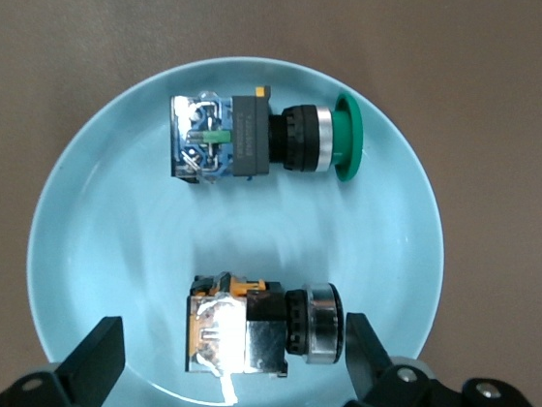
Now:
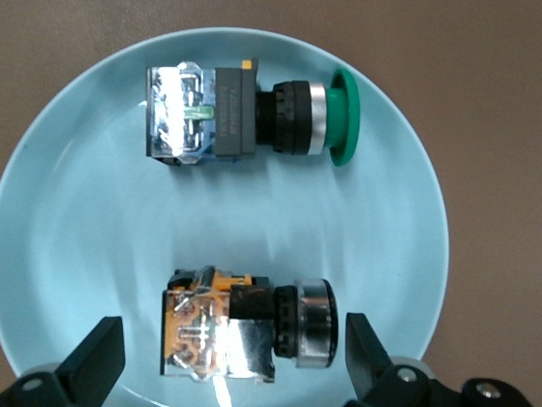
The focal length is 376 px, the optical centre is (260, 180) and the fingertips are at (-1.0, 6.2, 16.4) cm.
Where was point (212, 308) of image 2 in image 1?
[230, 312]
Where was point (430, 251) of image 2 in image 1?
[426, 256]
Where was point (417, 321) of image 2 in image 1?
[415, 320]
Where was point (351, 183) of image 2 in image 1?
[355, 195]
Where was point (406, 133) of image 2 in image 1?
[404, 149]
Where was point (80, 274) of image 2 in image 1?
[110, 281]
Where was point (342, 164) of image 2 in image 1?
[347, 179]
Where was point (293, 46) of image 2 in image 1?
[301, 72]
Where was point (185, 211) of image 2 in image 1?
[203, 223]
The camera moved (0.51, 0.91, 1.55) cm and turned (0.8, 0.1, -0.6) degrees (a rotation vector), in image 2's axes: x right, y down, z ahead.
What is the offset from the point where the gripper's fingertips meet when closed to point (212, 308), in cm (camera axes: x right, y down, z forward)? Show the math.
In image 1: (230, 312)
Lens distortion: small
With the camera's turn undone = (230, 312) rotated by (-0.8, -0.1, 0.6) degrees = (228, 318)
Parallax in x = 228 - 212 = 16 px
Pixels from centre = 228 - 260 = -32 px
Depth = (focal length * move right - pixels from centre * move ahead) / parallax = (376 * 0.51 - (-32) * 1.55) / 16 = (191.76 - (-49.6)) / 16 = 241.36 / 16 = 15.1 cm
Right of the camera = (x - centre x) * depth / focal length = (212 - 260) * 15.1 / 376 = -1.9 cm
Down from the camera = (y - centre y) * depth / focal length = (308 - 180) * 15.1 / 376 = 5.1 cm
Offset = (right, down, depth) - fingertips = (-1.9, 5.1, 15.1) - (-1.0, 6.2, 16.4) = (-0.9, -1.1, -1.3) cm
Would closing now pinch that exact spot? maybe
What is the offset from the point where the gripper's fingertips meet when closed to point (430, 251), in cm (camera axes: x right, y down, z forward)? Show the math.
In image 1: (426, 256)
Lens distortion: small, but the shift is too small to rely on once the turn is undone
Depth ~ 16.4 cm
Right of the camera = (x - centre x) * depth / focal length = (430 - 260) * 16.4 / 376 = 7.4 cm
Down from the camera = (y - centre y) * depth / focal length = (251 - 180) * 16.4 / 376 = 3.1 cm
Offset = (right, down, depth) - fingertips = (7.4, 3.1, 16.4) - (-1.0, 6.2, 16.4) = (8.4, -3.1, 0.0) cm
Would closing now pinch that exact spot? no
